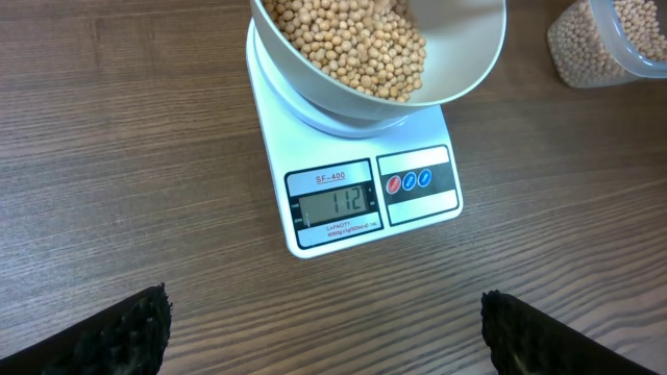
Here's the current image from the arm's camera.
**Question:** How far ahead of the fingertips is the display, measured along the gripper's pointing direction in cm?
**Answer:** about 14.4 cm

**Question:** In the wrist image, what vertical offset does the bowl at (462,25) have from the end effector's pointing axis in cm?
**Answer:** 7.1 cm up

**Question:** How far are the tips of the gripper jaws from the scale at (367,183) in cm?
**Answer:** about 16.8 cm

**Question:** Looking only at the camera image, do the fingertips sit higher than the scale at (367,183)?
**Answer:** no

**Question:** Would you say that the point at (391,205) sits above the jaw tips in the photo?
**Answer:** yes

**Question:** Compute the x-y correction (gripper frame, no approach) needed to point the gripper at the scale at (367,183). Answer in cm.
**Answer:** 2.5 cm right, 3.8 cm down

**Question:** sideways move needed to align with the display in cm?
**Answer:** 0.5 cm left

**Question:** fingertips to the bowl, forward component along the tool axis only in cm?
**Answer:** about 20.0 cm

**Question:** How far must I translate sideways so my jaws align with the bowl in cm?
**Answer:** 9.3 cm right

